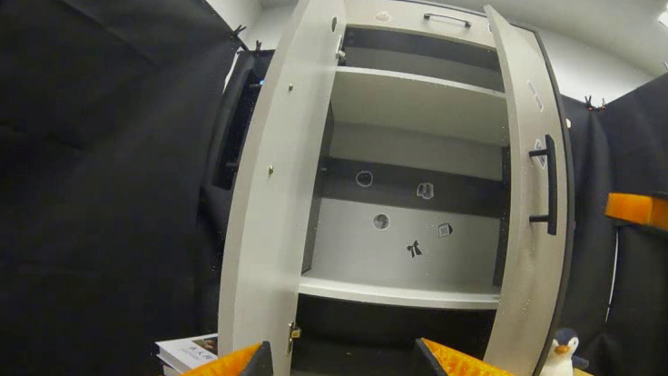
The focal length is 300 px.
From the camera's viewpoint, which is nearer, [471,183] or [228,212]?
[471,183]

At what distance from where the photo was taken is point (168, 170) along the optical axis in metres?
0.737

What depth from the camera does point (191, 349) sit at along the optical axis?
0.431 metres

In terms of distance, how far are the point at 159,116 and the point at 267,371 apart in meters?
0.807

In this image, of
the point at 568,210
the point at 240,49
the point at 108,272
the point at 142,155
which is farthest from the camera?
the point at 240,49

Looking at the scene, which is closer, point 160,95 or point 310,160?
point 310,160

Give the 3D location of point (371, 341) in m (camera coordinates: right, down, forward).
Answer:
(0.093, 0.436, 0.628)

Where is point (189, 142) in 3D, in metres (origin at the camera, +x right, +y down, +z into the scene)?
(-0.452, -0.172, 0.822)

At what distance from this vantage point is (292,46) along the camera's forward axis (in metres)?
0.243

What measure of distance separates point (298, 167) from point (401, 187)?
435 millimetres

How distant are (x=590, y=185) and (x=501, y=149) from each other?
533 millimetres

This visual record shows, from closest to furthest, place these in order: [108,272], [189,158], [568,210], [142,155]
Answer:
[568,210] < [108,272] < [142,155] < [189,158]

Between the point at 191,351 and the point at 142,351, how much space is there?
0.336m

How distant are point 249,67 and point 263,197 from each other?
1.025 meters

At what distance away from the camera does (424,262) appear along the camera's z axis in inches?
26.63

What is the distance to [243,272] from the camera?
0.193 meters

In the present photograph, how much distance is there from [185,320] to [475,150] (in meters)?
1.041

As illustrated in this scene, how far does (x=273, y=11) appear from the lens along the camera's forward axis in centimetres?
162.8

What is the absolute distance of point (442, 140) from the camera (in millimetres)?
727

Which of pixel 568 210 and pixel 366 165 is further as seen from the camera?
pixel 366 165

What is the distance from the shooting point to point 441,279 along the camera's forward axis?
665 mm

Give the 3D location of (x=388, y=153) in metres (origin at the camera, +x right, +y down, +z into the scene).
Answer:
(0.138, -0.104, 0.735)

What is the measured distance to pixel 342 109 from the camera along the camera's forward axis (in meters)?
0.683
